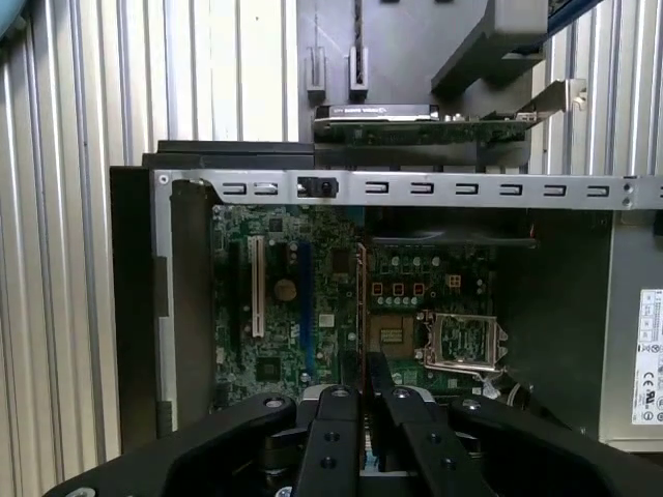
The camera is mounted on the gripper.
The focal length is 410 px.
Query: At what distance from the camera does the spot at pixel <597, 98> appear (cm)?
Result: Close to 36.7 centimeters.
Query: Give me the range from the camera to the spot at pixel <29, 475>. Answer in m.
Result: 0.391 meters from the camera.
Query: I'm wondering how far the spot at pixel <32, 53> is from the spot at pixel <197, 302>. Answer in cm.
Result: It's about 26.4 centimeters.
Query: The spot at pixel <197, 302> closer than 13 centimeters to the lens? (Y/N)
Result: N
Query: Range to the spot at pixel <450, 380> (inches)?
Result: Somewhere near 14.7 inches.
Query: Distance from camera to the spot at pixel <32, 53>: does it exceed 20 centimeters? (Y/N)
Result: Y
